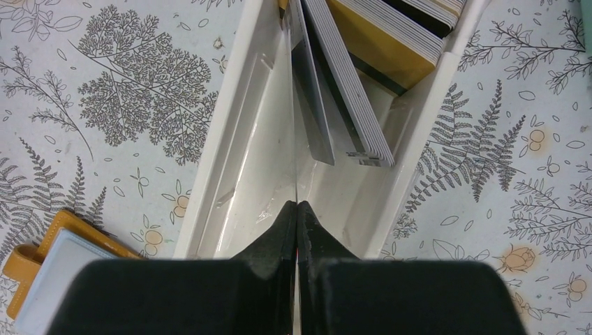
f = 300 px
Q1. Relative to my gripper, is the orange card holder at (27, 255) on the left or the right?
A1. Confirmed: left.

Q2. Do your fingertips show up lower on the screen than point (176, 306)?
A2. No.

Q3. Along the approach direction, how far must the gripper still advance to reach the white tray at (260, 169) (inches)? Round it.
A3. The white tray at (260, 169) is 2 inches ahead.

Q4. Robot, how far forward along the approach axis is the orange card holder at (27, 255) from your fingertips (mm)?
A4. That'd be 10 millimeters.

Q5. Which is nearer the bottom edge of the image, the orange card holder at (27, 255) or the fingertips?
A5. The orange card holder at (27, 255) is nearer the bottom of the image than the fingertips.

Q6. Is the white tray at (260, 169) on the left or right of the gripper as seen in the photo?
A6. My answer: left.

